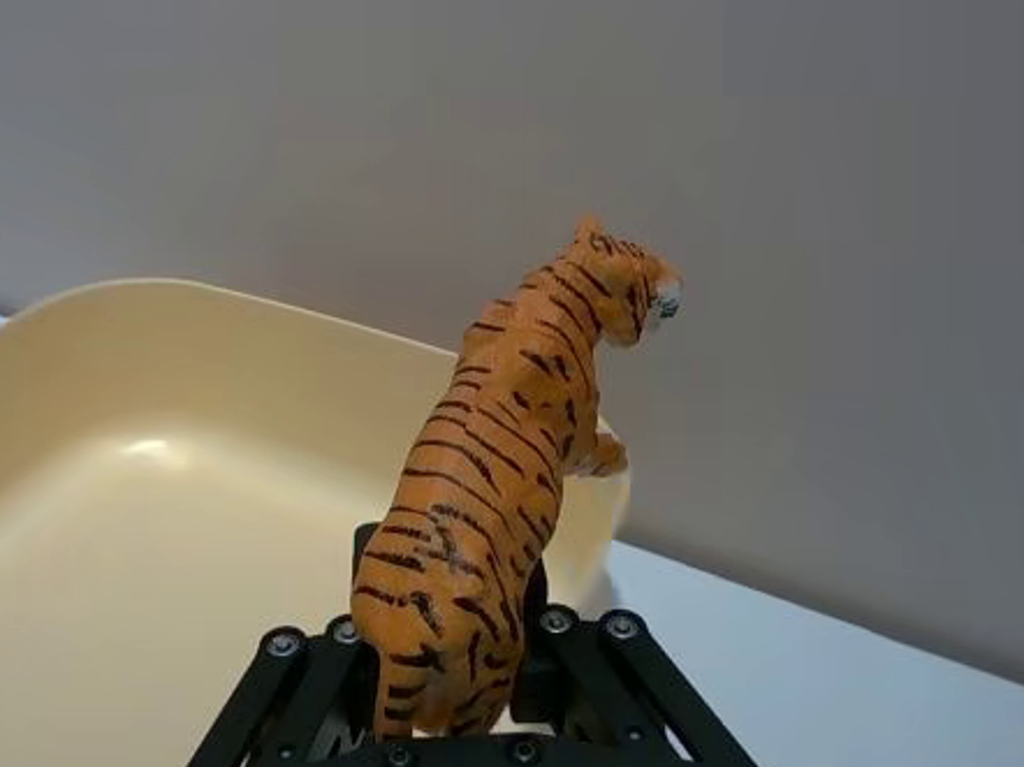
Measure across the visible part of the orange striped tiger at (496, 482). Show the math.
Actual size ≈ 2.7 cm
Edges: (413, 443), (557, 511)
Size in pixels = √((557 − 413)² + (511 − 443)²) = 159 px
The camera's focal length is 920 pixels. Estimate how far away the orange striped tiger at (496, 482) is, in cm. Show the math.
Distance from the camera = focal length × actual size / size in pixels = 920 × 2.7 / 159 = 15.6 cm
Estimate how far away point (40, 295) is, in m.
0.484
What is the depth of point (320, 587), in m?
0.347
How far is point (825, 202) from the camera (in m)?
0.270
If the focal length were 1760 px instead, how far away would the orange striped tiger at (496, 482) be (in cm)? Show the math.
Distance from the camera = focal length × actual size / size in pixels = 1760 × 2.7 / 159 = 29.9 cm
